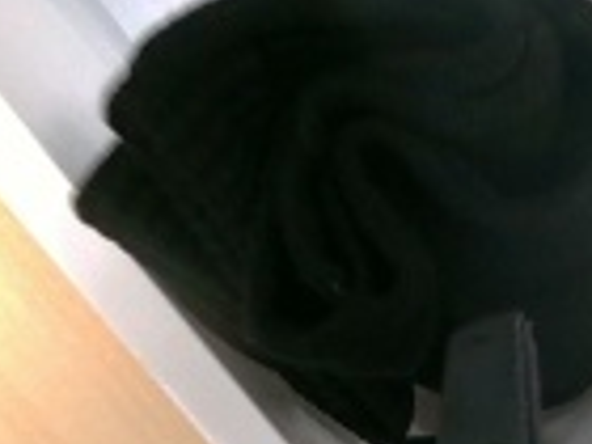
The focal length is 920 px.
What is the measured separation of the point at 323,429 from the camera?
0.138m

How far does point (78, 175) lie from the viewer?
0.141 metres

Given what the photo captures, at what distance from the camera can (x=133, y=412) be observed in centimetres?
22.5

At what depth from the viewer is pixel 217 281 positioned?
0.375ft

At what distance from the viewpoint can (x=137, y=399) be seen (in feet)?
0.736

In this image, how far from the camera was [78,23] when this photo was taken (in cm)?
19.3

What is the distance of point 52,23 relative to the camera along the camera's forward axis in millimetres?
180

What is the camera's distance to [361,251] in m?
0.099

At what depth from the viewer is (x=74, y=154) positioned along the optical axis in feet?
0.476
